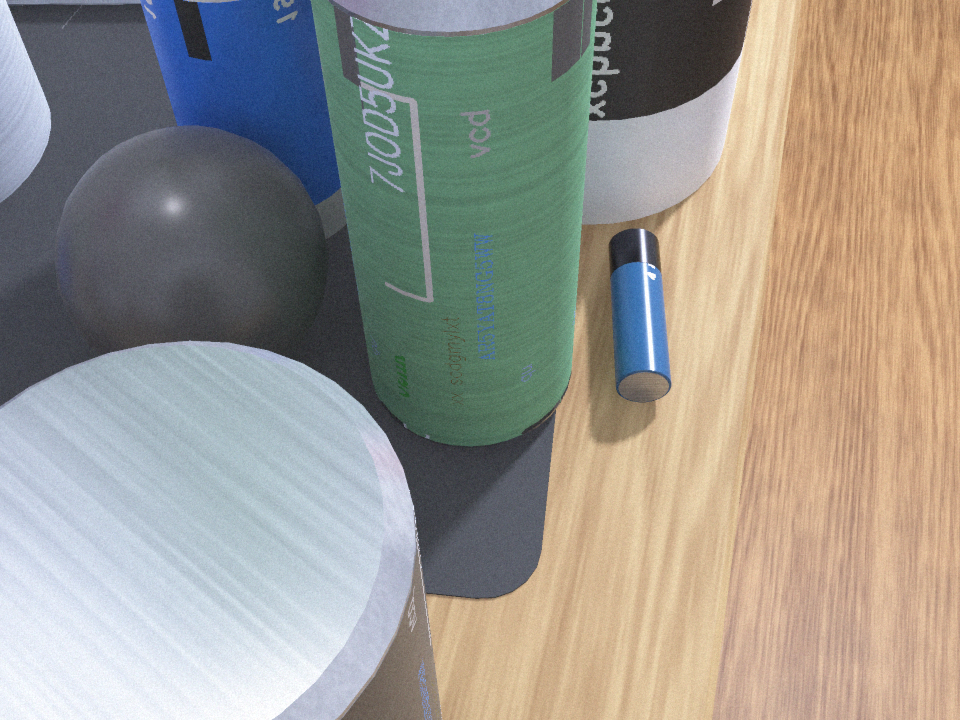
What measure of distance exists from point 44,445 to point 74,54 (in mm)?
268

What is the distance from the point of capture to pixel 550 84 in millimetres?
207

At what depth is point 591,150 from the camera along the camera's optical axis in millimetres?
319

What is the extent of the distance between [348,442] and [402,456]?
0.13 m

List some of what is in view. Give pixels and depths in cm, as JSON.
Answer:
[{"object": "battery", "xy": [638, 316], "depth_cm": 30.3}]

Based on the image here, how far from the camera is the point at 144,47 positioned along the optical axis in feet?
1.30

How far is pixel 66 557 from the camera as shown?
156 millimetres

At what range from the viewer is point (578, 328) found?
319 millimetres

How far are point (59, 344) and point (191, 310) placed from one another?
7.6 cm

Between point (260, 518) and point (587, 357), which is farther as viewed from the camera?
point (587, 357)

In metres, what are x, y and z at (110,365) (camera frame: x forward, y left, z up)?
(0.176, 0.056, -0.001)

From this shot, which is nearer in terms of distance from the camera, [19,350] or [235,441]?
[235,441]

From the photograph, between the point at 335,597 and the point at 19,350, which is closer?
the point at 335,597

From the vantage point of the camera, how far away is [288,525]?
0.520 ft

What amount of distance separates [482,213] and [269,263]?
0.07 meters

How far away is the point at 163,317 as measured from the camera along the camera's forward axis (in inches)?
10.33

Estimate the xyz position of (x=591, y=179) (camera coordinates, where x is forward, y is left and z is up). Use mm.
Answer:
(328, -32, 51)

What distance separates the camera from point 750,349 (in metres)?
0.31
